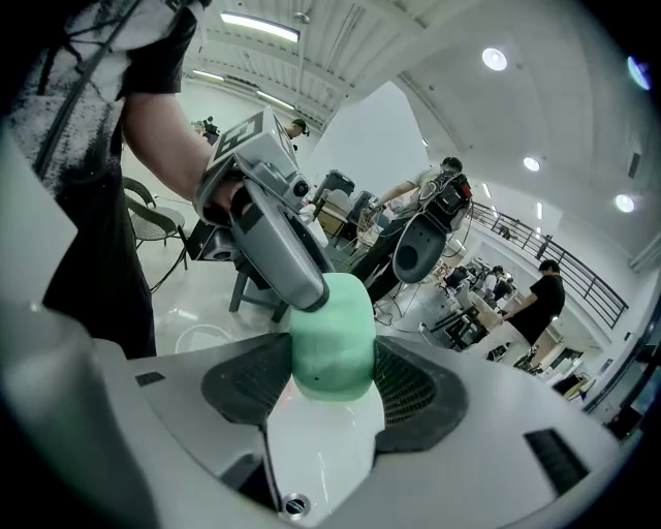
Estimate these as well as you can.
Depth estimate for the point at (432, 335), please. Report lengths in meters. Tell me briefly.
Roughly 1.67 meters.
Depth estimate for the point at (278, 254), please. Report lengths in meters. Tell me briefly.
Roughly 0.09 meters.
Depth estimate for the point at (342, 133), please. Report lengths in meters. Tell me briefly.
Roughly 2.21 meters.
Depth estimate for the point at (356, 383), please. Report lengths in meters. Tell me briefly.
Roughly 0.08 meters.
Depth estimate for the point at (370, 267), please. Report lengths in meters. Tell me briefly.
Roughly 1.17 meters.
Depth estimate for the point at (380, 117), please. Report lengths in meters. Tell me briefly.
Roughly 2.29 meters.
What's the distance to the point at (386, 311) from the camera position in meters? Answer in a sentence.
It's roughly 1.62 meters from the lens.
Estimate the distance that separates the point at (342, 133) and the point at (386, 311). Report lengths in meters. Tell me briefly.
~2.77 meters
